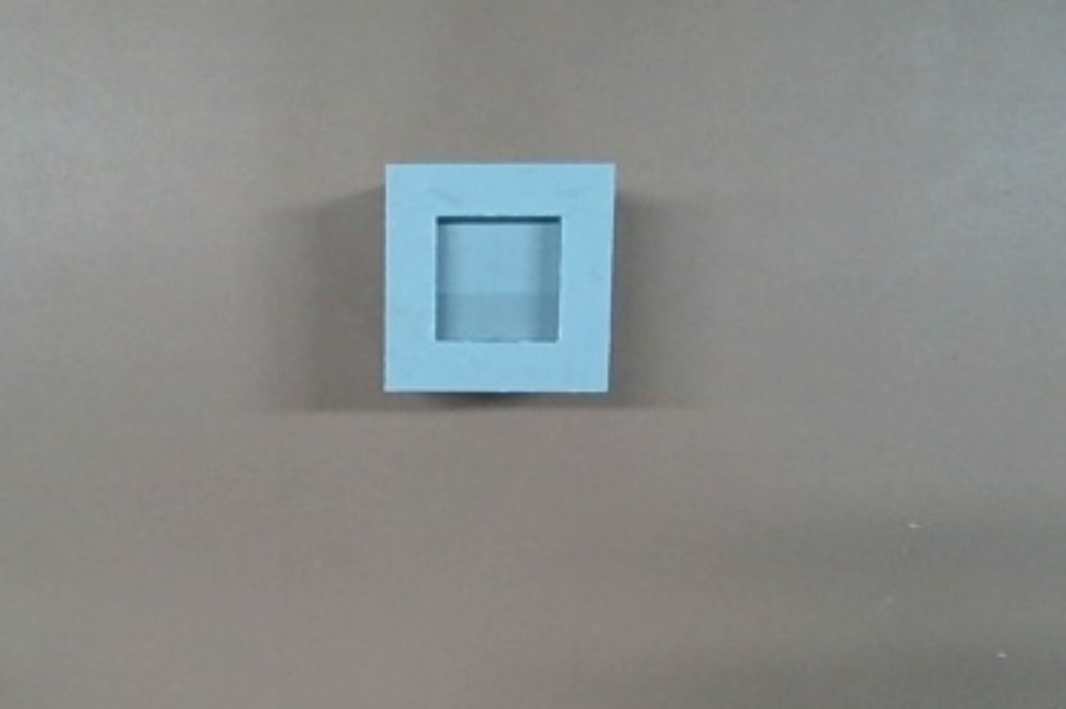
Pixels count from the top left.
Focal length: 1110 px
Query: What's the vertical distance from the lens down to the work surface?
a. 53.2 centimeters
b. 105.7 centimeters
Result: a. 53.2 centimeters
